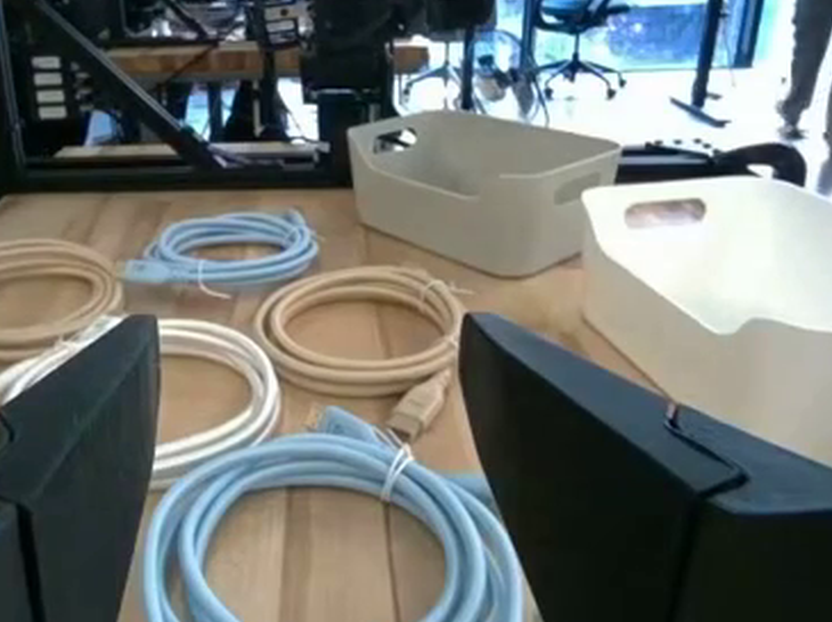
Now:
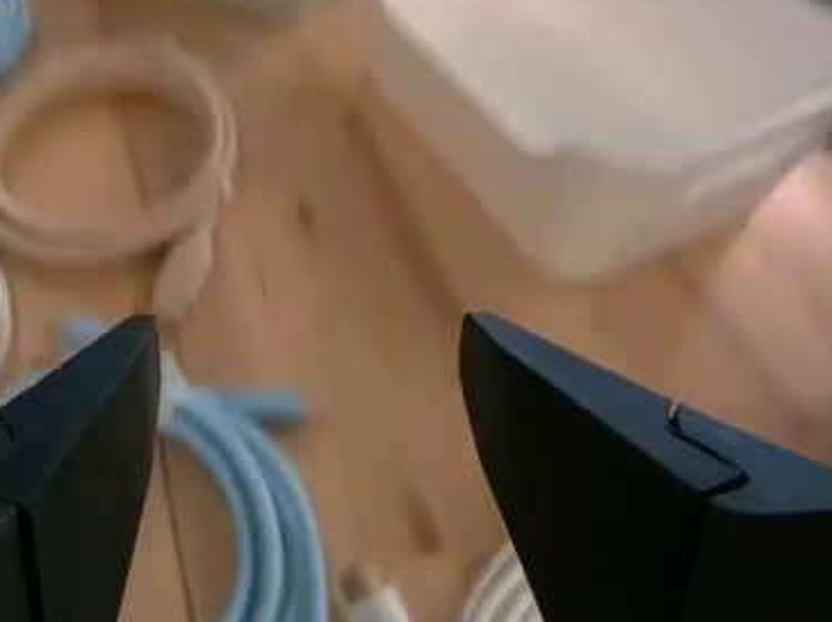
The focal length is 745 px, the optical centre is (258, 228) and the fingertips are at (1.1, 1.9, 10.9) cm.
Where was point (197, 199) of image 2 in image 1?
[433, 361]
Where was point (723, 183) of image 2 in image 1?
out of view
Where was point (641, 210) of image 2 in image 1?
[820, 371]
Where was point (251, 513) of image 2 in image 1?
[463, 554]
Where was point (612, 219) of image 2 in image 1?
[794, 382]
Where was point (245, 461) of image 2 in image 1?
[460, 514]
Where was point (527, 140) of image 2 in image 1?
[715, 326]
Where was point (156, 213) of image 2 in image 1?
[398, 363]
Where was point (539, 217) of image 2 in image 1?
[732, 395]
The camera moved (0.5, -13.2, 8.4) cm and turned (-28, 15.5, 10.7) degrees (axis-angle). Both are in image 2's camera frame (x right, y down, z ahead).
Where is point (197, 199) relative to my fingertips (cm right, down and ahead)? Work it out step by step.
Same point in image 1: (433, 361)
Lens distortion: small
With the camera's turn undone = (433, 361) rotated by (28, -15.5, -10.7) degrees = (215, -28)
Shift in y = -28 - 199 = -227 px
Pixels from centre = -28 - 228 = -256 px
Depth = (focal length * move down - pixels from centre * move ahead) / shift = (745 * (-13.2) - (-256) * 8.4) / (-227) = (-9834 - (-2150.4)) / (-227) = -7683.6 / (-227) = 33.8 cm
Right of the camera = (x - centre x) * depth / focal length = (197 - 258) * 33.8 / 745 = -2.8 cm
Down from the camera = (y - centre y) * depth / focal length = (199 - 228) * 33.8 / 745 = -1.3 cm
From the fingertips = (right, down, depth) - fingertips = (-2.8, -1.3, 33.8) - (1.1, 1.9, 10.9) = (-3.9, -3.2, 22.9) cm
Between the fingers? no
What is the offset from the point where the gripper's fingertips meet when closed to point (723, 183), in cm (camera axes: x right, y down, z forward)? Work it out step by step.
Same point in image 1: out of view, so can't triangulate
Depth ~ 27.8 cm
Right of the camera ~ 17.6 cm
Down from the camera ~ -1.7 cm
From the fingertips = (right, down, depth) - fingertips = (17.6, -1.7, 27.8) - (1.1, 1.9, 10.9) = (16.5, -3.6, 16.9) cm
Between the fingers? no
